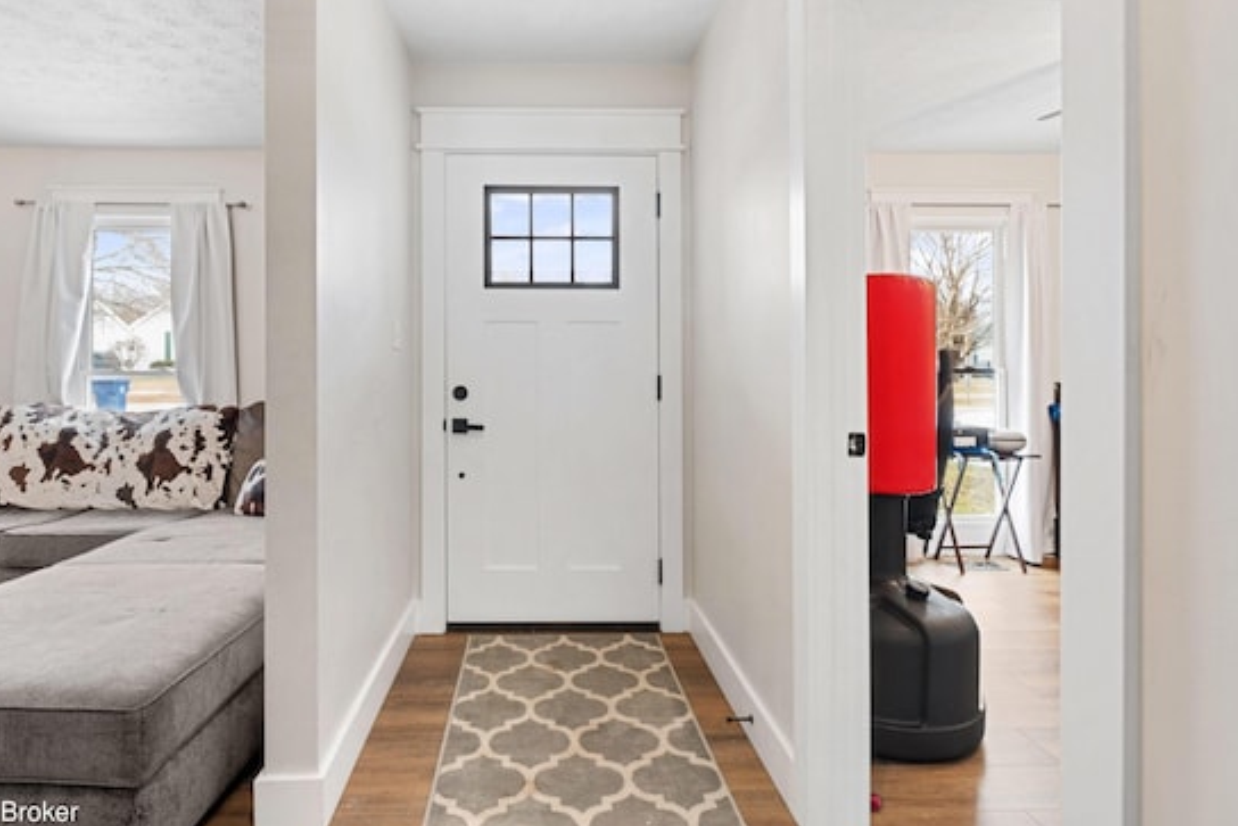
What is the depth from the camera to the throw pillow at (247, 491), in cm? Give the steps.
Edge pixels: (260, 459), (255, 516)
True span across the line of sight ≈ 27.0 cm
Span in the image = √((260 − 255)² + (516 − 459)²) = 57 px
Focal length ≈ 730 px
Depth = focal length × true span / span in the image = 730 × 27.0 / 57 = 345.8 cm
